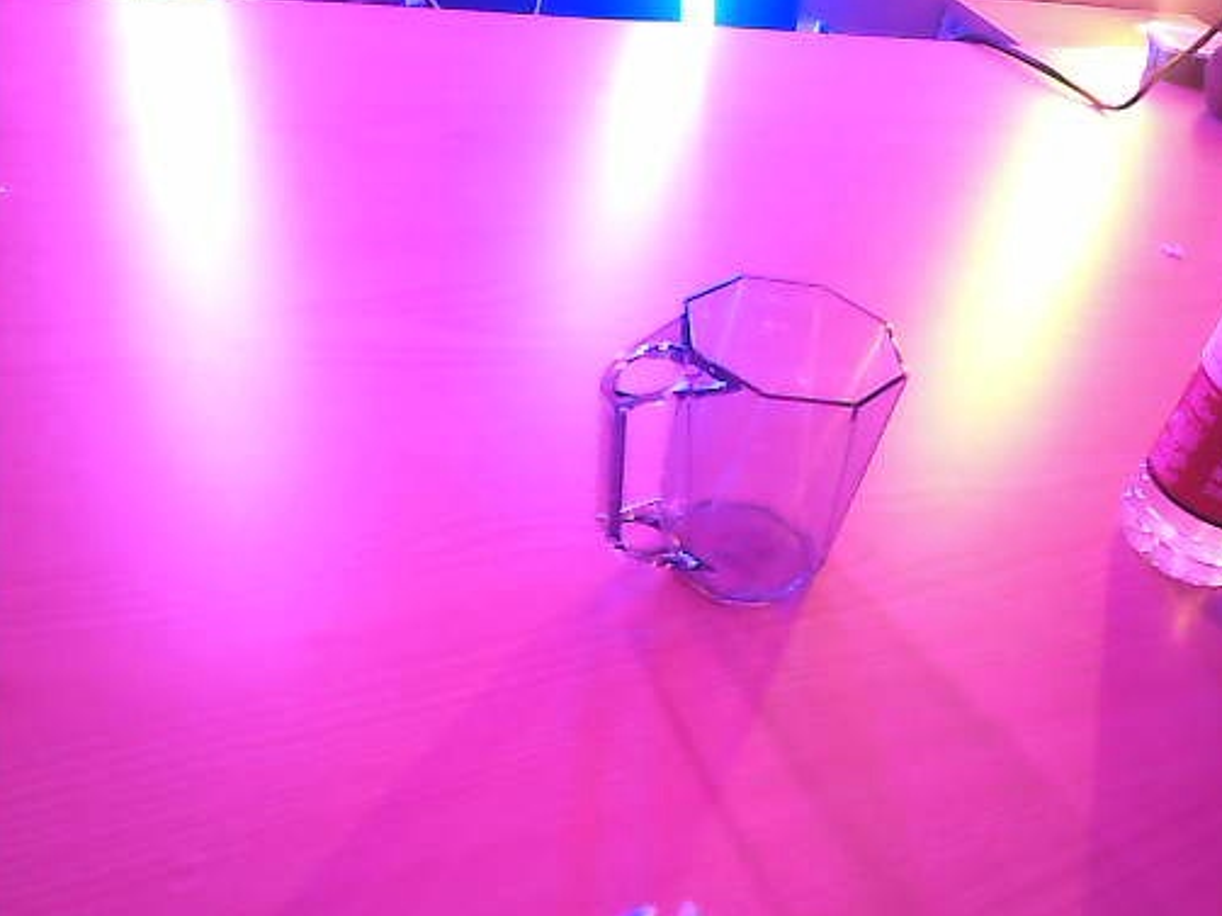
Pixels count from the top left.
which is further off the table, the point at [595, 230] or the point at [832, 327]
The point at [832, 327]
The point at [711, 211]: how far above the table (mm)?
Roughly 0 millimetres
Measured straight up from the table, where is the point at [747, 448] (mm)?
Roughly 79 millimetres
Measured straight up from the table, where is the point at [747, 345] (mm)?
Roughly 87 millimetres
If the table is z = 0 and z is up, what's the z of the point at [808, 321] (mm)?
Roughly 93 millimetres
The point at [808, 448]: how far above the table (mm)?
Roughly 83 millimetres
